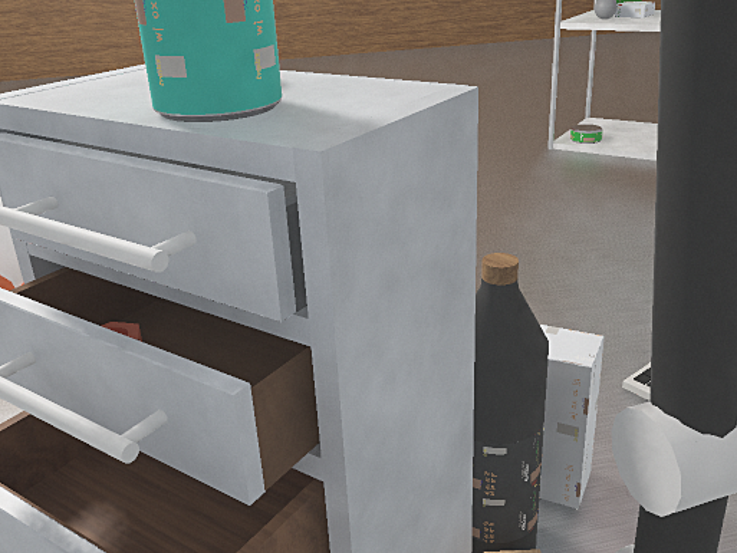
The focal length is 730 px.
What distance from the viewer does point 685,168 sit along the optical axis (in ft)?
1.587

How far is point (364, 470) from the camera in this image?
431 millimetres

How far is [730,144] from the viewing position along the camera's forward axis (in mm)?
469

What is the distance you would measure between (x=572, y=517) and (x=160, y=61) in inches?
24.28

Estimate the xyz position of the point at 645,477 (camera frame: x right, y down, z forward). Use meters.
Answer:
(0.214, 0.155, 0.564)

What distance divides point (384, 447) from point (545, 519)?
393 millimetres

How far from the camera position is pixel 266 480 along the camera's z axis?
399mm

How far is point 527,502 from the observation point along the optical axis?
2.219 ft

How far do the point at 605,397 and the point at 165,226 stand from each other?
0.717m

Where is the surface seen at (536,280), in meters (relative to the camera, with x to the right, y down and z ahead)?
(0.292, 0.007, 1.269)

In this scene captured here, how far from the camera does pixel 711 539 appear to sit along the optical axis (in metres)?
0.577

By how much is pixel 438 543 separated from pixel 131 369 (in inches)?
10.99

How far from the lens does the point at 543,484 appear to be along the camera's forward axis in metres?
0.782

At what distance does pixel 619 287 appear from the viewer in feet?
4.032

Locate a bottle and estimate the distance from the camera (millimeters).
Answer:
[506, 412], 623 millimeters
